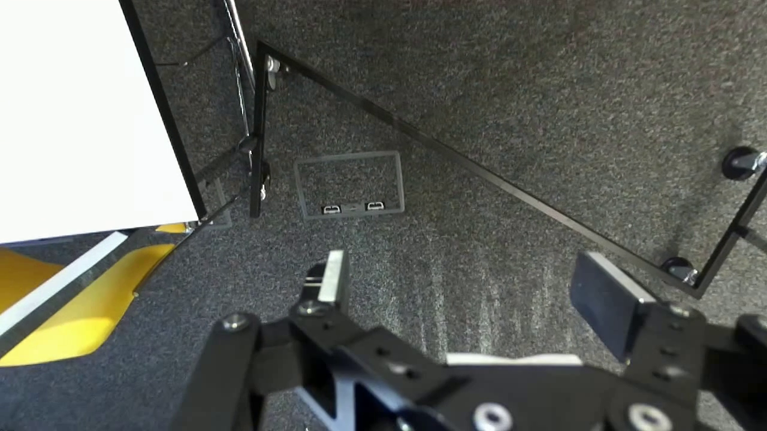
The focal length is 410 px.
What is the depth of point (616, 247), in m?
1.260
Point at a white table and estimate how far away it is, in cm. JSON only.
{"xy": [84, 120], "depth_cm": 52.0}
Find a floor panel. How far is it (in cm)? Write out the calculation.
Position in the image: (353, 182)
Endpoints: (296, 190), (402, 180)
Apparent size = √((402 - 296)² + (190 - 180)²) = 106 px
True size ≈ 35.2 cm
Distance = focal length · true size / apparent size = 410 · 35.2 / 106 = 136.2 cm
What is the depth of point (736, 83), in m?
1.149
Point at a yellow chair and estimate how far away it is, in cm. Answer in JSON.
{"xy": [90, 325], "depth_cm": 68.0}
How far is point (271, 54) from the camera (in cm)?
104.0
